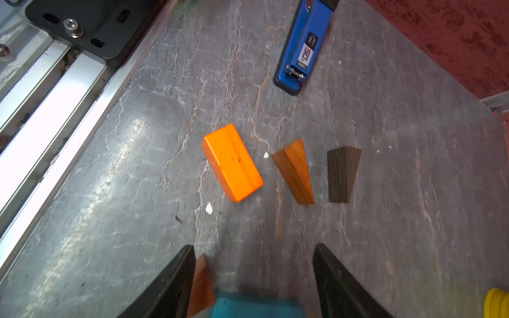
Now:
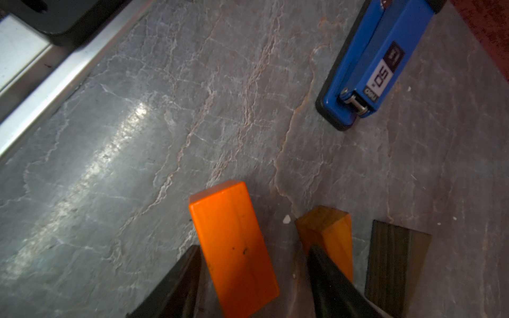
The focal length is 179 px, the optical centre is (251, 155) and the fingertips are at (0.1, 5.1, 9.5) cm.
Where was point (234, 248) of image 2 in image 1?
[233, 158]
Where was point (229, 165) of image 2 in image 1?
[223, 124]
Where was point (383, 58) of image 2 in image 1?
[305, 42]
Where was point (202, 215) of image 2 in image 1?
[211, 141]
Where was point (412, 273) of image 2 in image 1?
[350, 172]
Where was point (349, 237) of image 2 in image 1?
[302, 151]
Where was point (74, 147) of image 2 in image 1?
[129, 122]
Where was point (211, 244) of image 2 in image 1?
[218, 155]
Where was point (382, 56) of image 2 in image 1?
[304, 41]
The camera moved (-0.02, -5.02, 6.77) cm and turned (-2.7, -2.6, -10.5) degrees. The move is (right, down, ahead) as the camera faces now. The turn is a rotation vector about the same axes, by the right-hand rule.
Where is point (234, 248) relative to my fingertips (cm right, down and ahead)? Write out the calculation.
Same point in image 1: (233, 158)
Lens distortion: small
Corrected for the turn = (233, 158) rotated by (2.7, 2.6, 10.5) degrees = (242, 147)
Disparity in y = 147 − 248 = -101 px
Pixels from centre = 147 − 155 = -8 px
Depth = (focal length × move down − pixels from centre × move ahead) / disparity = (179 × (-5.02) − (-8) × 6.77) / (-101) = (-898.58 − (-54.16)) / (-101) = -844.42 / (-101) = 8.4 cm
Right of the camera ≈ -0.8 cm
Down from the camera ≈ 4.1 cm
Offset = (right, down, depth) − fingertips = (-0.8, 4.1, 8.4) − (0.1, 5.1, 9.5) = (-0.9, -1.0, -1.1) cm
Is that point where the fingertips would close? maybe
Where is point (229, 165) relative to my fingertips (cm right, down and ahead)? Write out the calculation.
Same point in image 1: (223, 124)
Lens distortion: small
Corrected for the turn = (223, 124) rotated by (2.7, 2.6, 10.5) degrees = (238, 112)
Disparity in y = 112 − 165 = -53 px
Pixels from centre = 112 − 155 = -43 px
Depth = (focal length × move down − pixels from centre × move ahead) / disparity = (179 × (-5.02) − (-43) × 6.77) / (-53) = (-898.58 − (-291.11)) / (-53) = -607.47 / (-53) = 11.5 cm
Right of the camera = (x − centre x) × depth / focal length = (229 − 251) × 11.5 / 179 = -1.4 cm
Down from the camera = (y − centre y) × depth / focal length = (165 − 155) × 11.5 / 179 = 0.6 cm
Offset = (right, down, depth) − fingertips = (-1.4, 0.6, 11.5) − (0.1, 5.1, 9.5) = (-1.5, -4.5, 2.0) cm
Is that point where the fingertips would close? no
